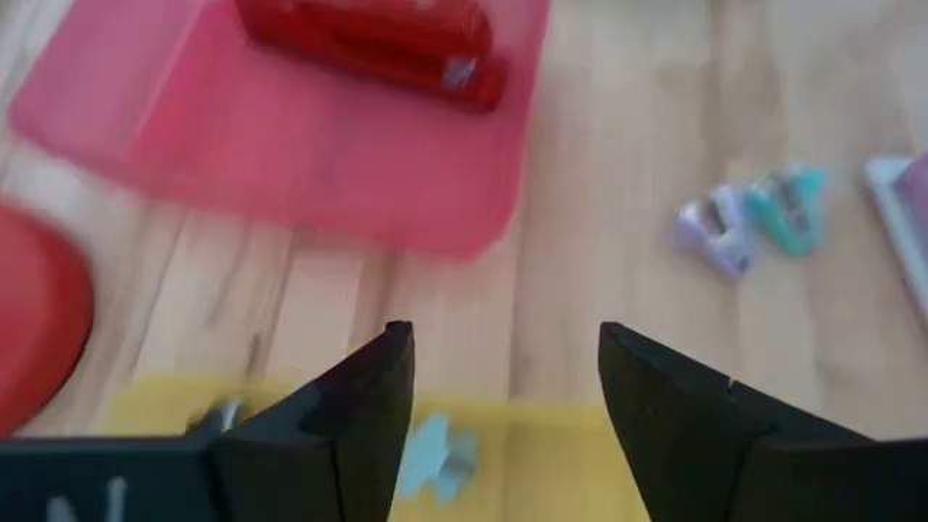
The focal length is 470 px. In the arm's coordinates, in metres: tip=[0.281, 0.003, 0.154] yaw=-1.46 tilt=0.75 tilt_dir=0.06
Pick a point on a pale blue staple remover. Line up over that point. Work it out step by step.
Pale blue staple remover: pixel (434, 457)
Where the gripper would land: (475, 411)
Error right in the picture ≈ -0.020 m
Error up in the picture ≈ -0.023 m
Picture right, in the arm's axes = (cos(yaw), sin(yaw)) = (cos(-1.46), sin(-1.46)) = (0.111, -0.994)
Picture up, in the arm's axes = (-sin(yaw), cos(yaw)) = (0.994, 0.111)
Move = error right * picture right + error up * picture up = -0.020 * (0.111, -0.994) + (-0.023) * (0.994, 0.111) = (-0.025, 0.017) m
Goal = tip + move = (0.281, 0.003) + (-0.025, 0.017) = (0.256, 0.020) m
Length of the move = sqrt((-0.025)^2 + 0.017^2) = 0.030 m
Lined up already (within 0.02 m)? 0.030 >= 0.02, so no
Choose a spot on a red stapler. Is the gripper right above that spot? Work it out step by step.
Red stapler: pixel (369, 42)
Where the gripper would land: (475, 411)
Error right in the picture ≈ -0.068 m
Error up in the picture ≈ 0.220 m
Picture right, in the arm's axes = (cos(yaw), sin(yaw)) = (cos(-1.46), sin(-1.46)) = (0.111, -0.994)
Picture up, in the arm's axes = (-sin(yaw), cos(yaw)) = (0.994, 0.111)
Move = error right * picture right + error up * picture up = -0.068 * (0.111, -0.994) + 0.220 * (0.994, 0.111) = (0.211, 0.092) m
Goal = tip + move = (0.281, 0.003) + (0.211, 0.092) = (0.492, 0.095) m
Length of the move = sqrt(0.211^2 + 0.092^2) = 0.230 m
Lined up (within 0.02 m)? 0.230 >= 0.02, so no
